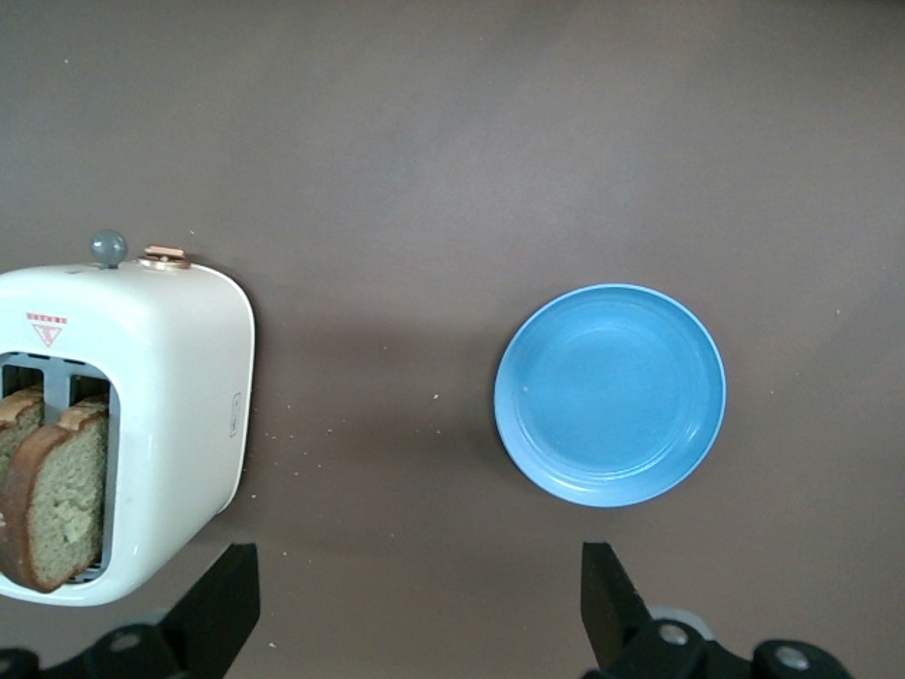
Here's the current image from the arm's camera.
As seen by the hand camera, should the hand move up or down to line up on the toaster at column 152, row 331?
Up
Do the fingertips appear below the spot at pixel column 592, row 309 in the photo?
Yes
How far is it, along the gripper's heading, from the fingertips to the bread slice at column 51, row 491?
6 inches
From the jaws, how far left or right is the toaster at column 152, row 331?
7 inches to the left
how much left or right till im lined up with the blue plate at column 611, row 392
6 inches to the right
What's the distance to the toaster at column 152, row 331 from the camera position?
13 inches
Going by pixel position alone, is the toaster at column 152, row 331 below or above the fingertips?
Above
